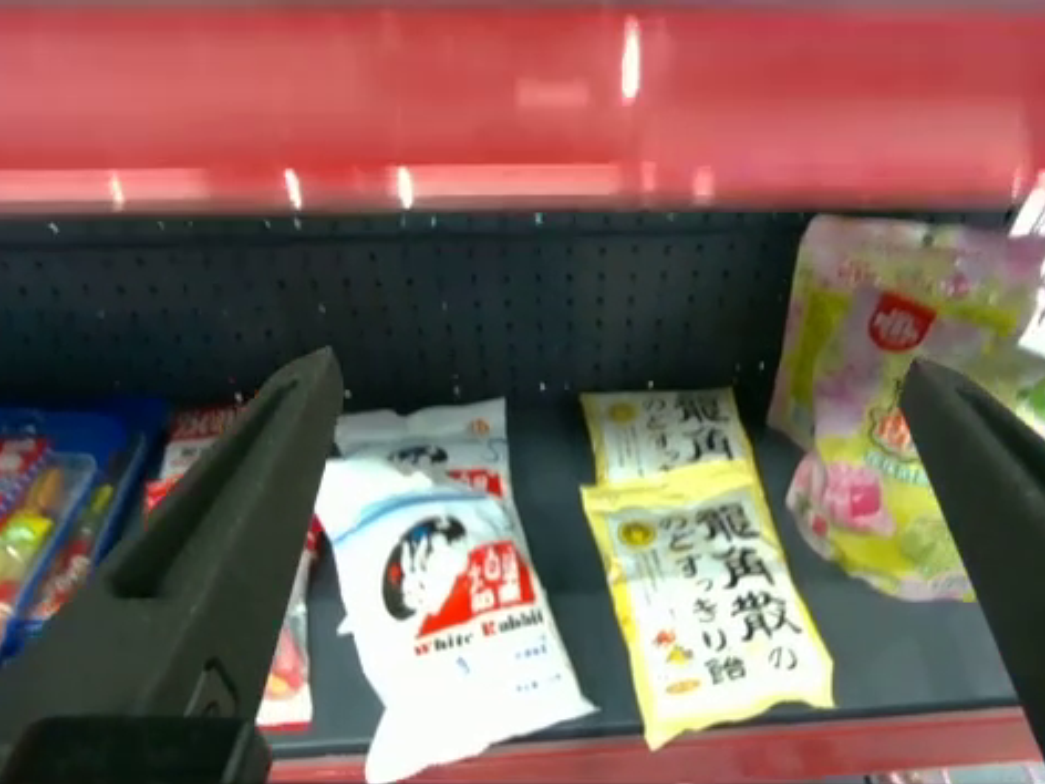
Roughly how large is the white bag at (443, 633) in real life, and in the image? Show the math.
True span ≈ 17.0 cm
Edge pixels: (386, 461), (482, 748)
Span in the image = √((482 - 386)² + (748 - 461)²) = 303 px
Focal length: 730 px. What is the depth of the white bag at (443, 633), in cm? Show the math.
Depth = focal length × true span / span in the image = 730 × 17.0 / 303 = 41.0 cm
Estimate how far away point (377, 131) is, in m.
0.14
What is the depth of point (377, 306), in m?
0.49
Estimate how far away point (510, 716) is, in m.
0.38
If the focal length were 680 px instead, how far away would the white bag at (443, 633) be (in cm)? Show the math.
Depth = focal length × true span / span in the image = 680 × 17.0 / 303 = 38.2 cm
